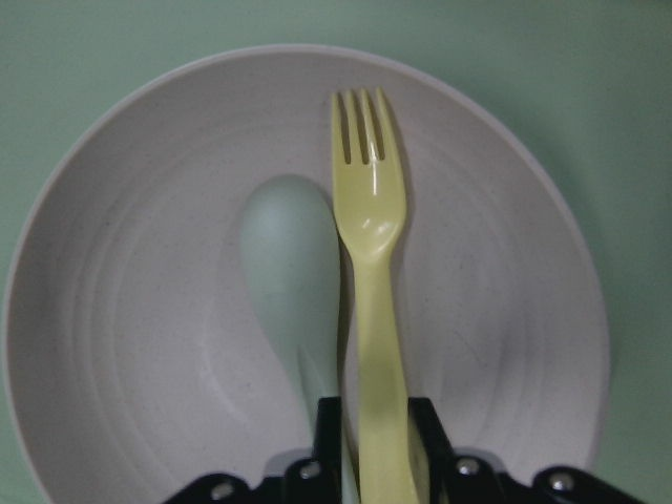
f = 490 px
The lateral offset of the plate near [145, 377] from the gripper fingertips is 3.4 in left.
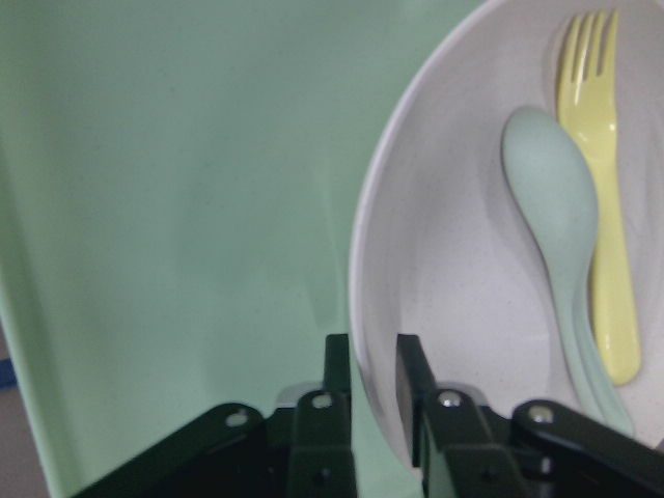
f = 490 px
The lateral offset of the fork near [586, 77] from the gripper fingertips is 3.3 in right.
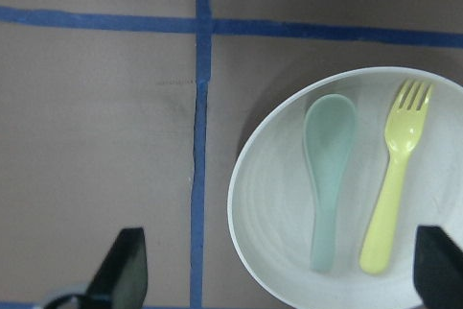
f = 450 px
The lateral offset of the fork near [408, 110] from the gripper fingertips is 3.6 in right.
